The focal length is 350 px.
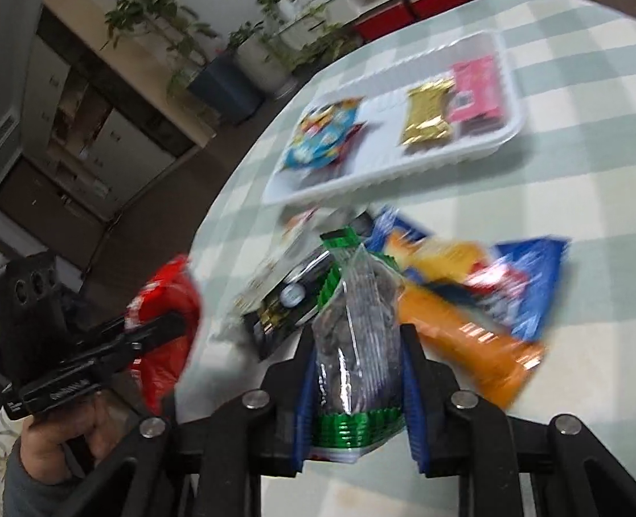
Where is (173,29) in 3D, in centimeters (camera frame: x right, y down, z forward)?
(-117.2, -172.5, 209.8)

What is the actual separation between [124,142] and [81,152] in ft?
3.31

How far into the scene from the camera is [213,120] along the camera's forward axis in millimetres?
2944

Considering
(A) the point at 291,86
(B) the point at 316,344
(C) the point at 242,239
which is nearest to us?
(B) the point at 316,344

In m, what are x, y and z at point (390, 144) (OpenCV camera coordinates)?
(0.072, -0.115, 0.334)

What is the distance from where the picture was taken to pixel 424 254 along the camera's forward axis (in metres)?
0.20

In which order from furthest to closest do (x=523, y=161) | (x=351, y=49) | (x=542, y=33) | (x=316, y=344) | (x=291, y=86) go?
(x=291, y=86) → (x=351, y=49) → (x=542, y=33) → (x=523, y=161) → (x=316, y=344)

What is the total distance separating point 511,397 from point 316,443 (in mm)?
111

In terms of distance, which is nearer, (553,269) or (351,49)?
(553,269)

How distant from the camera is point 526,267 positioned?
0.16 m

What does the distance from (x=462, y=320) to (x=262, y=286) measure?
0.18 metres

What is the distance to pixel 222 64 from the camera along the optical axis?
2177 millimetres

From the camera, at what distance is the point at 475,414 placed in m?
0.07

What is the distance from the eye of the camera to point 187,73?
240.9 centimetres

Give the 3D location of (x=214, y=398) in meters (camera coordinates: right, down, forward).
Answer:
(-0.103, 0.136, 0.311)

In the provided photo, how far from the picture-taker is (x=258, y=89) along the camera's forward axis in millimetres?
2432

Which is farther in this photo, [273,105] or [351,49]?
[273,105]

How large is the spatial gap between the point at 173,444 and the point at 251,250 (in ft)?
1.14

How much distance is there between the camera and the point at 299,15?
5.762 feet

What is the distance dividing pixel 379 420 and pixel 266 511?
0.18 m

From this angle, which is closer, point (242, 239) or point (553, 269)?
point (553, 269)

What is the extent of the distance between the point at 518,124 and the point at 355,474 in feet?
0.84

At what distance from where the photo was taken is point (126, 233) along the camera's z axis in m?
3.65
